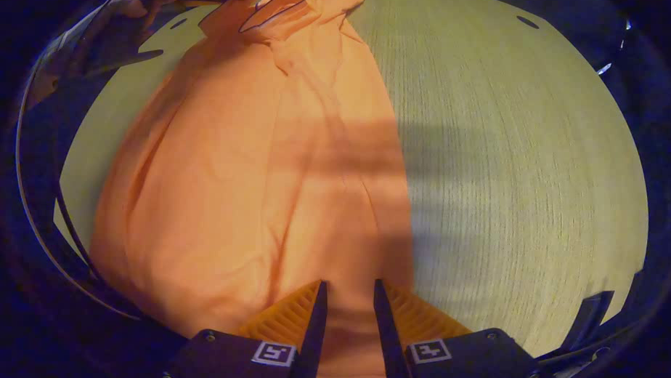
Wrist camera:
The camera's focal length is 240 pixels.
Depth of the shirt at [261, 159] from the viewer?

I'd say 16 centimeters.

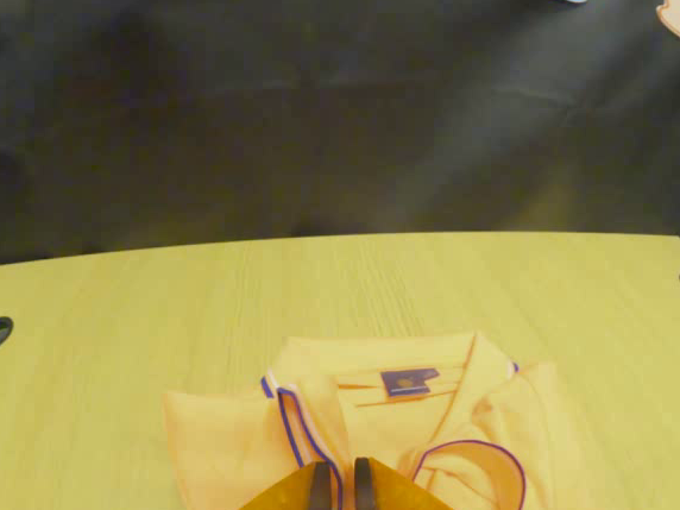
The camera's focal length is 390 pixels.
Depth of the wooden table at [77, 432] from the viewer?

I'd say 19 centimeters.

